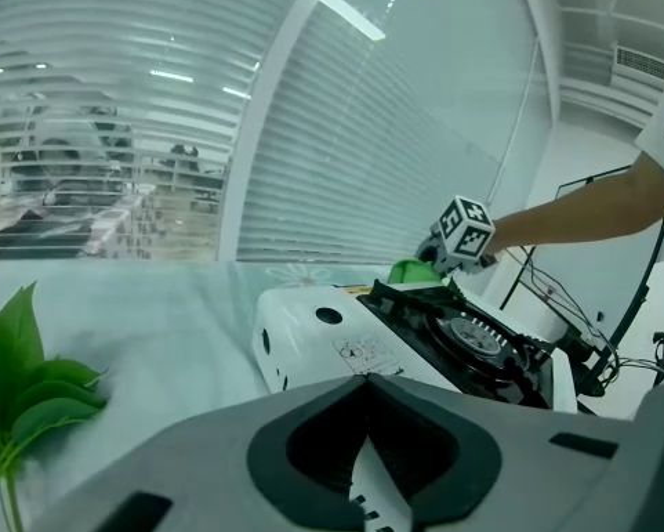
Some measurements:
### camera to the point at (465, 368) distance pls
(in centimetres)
14.7 centimetres

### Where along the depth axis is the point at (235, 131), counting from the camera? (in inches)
11.8 inches

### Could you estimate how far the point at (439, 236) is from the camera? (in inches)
14.0 inches

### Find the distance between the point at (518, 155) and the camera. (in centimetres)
89.8 centimetres

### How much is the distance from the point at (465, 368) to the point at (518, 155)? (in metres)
1.486 metres

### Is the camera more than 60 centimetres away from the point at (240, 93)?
Nope

